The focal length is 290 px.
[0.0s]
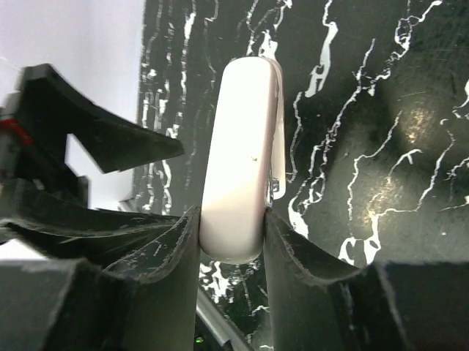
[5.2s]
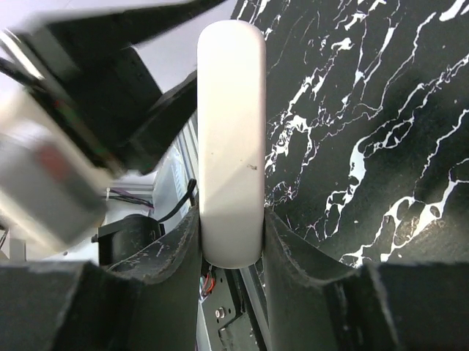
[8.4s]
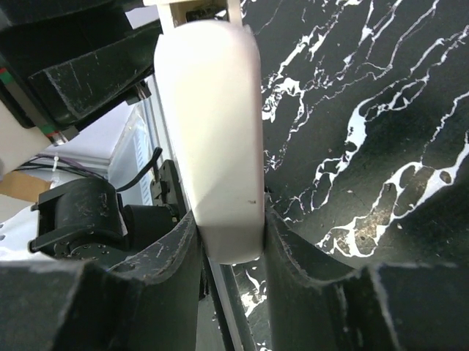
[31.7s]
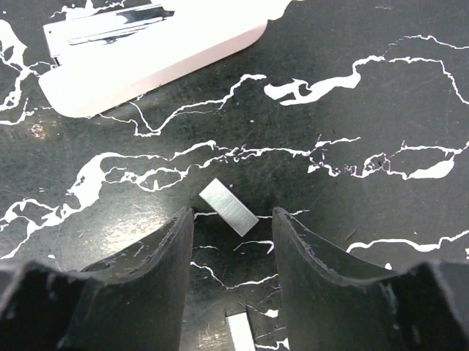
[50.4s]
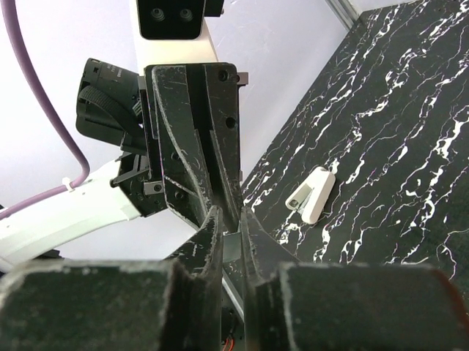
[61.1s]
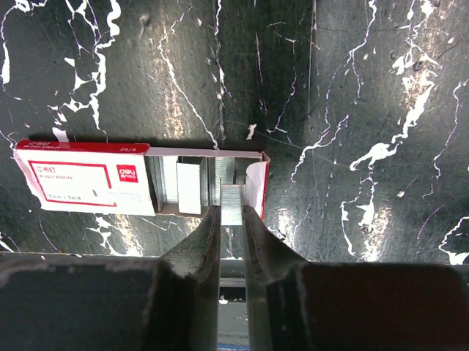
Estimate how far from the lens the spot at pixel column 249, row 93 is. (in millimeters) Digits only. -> 130
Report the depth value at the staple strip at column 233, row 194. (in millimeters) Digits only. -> 144
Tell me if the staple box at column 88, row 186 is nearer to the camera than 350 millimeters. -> yes
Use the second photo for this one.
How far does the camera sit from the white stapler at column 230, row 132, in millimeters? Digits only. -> 113
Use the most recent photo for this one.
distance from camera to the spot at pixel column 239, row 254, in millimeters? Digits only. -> 187
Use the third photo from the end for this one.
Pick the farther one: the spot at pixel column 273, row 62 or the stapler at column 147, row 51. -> spot at pixel column 273, row 62
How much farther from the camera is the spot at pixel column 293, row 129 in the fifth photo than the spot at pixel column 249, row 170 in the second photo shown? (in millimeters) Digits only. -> 608
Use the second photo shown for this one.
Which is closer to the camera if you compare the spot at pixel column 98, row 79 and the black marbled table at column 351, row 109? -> spot at pixel column 98, row 79
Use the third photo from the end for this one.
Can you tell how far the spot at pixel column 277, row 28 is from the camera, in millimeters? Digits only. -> 150
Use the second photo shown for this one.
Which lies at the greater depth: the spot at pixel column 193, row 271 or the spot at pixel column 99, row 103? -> spot at pixel column 99, row 103
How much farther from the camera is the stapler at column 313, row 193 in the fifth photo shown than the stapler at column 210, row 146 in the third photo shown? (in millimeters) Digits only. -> 452
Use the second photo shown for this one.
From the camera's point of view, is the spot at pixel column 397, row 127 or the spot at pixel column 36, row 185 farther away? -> spot at pixel column 397, row 127
